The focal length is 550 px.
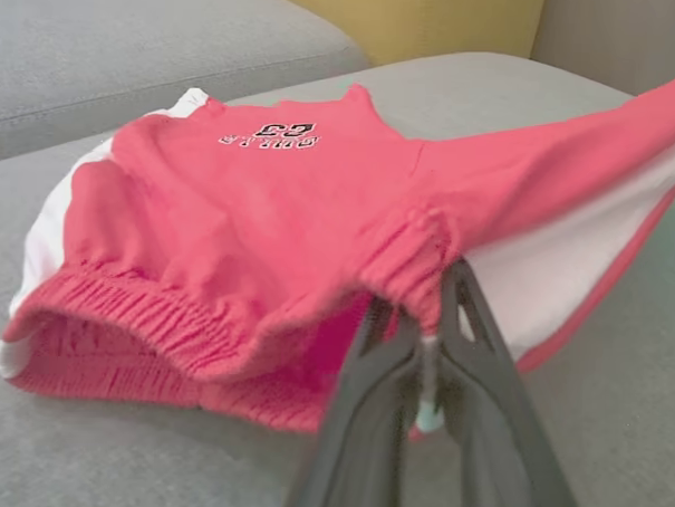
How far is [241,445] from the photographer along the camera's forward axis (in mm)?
194

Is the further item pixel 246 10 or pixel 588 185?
pixel 246 10

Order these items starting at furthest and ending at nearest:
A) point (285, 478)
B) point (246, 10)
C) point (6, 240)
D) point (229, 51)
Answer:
point (246, 10) → point (229, 51) → point (6, 240) → point (285, 478)

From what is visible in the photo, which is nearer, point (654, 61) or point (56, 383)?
point (56, 383)

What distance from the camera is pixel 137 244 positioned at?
0.681ft

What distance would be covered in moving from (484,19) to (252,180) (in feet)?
1.948

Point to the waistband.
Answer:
(413,242)

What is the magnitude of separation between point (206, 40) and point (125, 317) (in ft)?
1.634

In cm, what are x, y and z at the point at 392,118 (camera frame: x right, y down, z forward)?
(4.3, -10.4, 41.9)

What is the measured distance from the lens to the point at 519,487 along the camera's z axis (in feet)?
0.201

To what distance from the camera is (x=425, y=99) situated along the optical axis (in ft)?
1.485

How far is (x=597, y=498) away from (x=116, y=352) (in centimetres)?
17.8

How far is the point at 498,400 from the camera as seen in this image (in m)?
0.072

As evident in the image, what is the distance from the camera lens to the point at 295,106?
1.273 ft

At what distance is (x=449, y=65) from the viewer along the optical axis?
556 mm

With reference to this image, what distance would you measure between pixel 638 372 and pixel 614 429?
0.037 metres

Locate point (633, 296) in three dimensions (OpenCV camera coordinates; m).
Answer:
(0.154, 0.023, 0.266)

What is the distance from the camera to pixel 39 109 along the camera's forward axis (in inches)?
19.70
